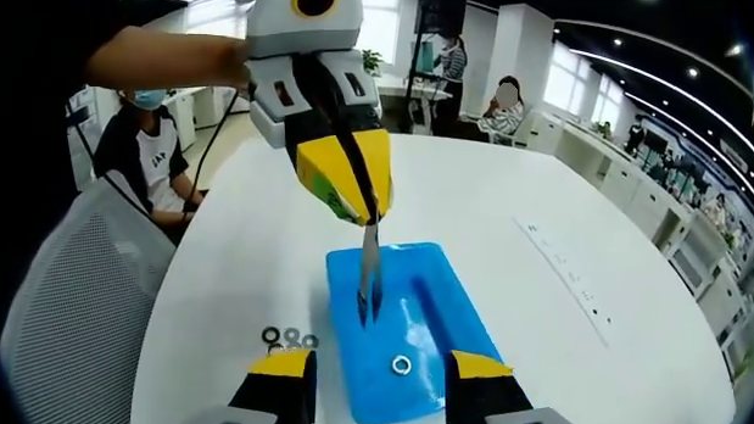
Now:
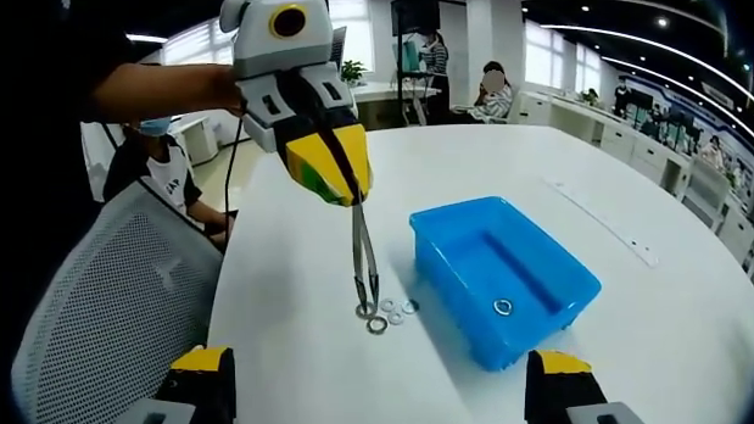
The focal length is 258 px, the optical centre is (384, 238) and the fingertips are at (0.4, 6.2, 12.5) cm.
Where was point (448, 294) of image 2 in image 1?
[342, 342]
